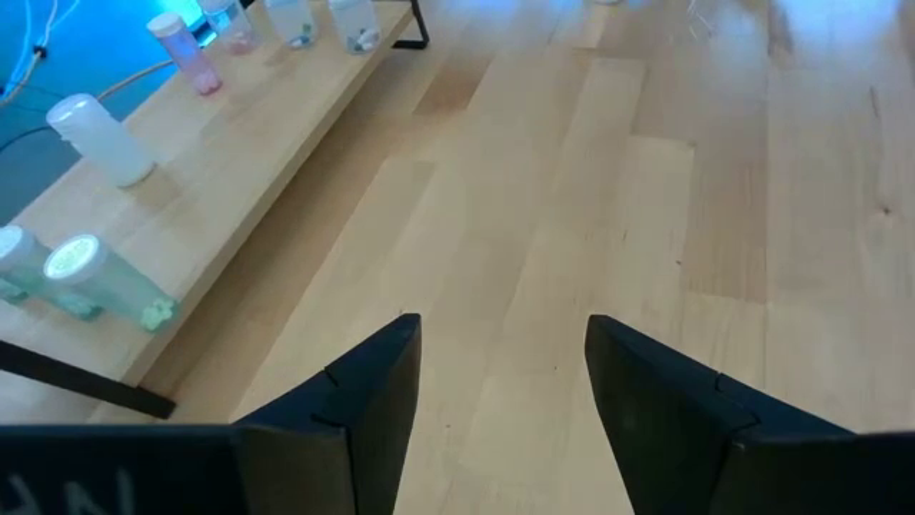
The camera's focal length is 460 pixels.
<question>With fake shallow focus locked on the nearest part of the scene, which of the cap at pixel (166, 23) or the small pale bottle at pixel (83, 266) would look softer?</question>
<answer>the cap</answer>
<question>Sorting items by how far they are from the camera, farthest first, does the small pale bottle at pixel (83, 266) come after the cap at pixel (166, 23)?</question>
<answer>yes</answer>
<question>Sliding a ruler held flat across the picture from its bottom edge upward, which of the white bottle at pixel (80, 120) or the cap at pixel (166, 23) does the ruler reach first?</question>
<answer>the white bottle</answer>
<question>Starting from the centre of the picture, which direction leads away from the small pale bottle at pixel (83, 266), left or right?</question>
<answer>right</answer>
